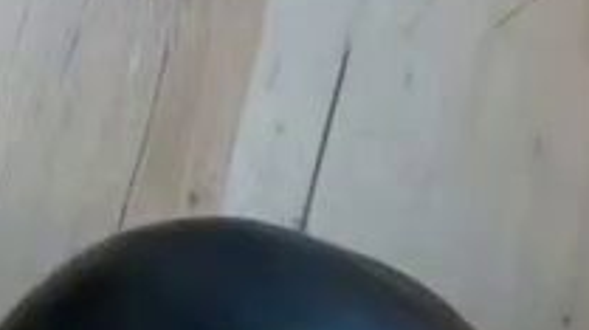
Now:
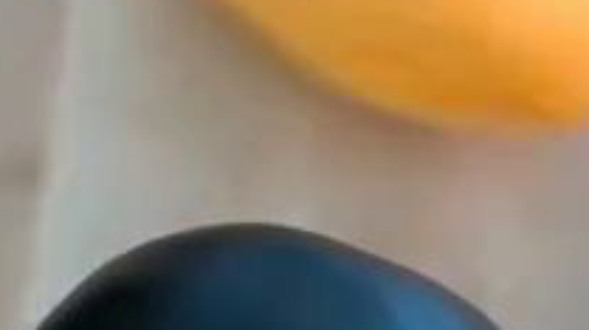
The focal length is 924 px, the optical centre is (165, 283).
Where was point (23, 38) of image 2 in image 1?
out of view
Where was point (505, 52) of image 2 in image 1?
out of view
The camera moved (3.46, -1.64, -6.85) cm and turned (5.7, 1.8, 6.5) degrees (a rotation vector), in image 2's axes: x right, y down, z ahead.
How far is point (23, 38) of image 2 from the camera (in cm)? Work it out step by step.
In image 1: out of view, so can't triangulate
Depth ≈ 20.3 cm
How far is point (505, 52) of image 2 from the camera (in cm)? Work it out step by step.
In image 1: out of view, so can't triangulate
Depth ≈ 13.8 cm
